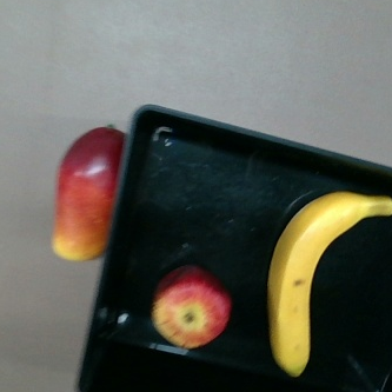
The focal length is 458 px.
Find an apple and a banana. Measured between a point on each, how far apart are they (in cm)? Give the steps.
Apple: at (191, 308), depth ≈ 39.4 cm
Banana: at (308, 278), depth ≈ 41.7 cm
Gap across the image ≈ 11.2 cm
Depth gap = 41.7 − 39.4 = 2.3 cm
Straight-line distance = √(gap across the image² + depth gap²) = √(11.2² + 2.3²) = 11.4 cm
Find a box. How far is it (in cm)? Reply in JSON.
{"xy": [180, 391], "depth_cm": 41.8}
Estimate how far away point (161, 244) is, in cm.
44.3
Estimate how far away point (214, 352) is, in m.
0.477
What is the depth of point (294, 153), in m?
0.360
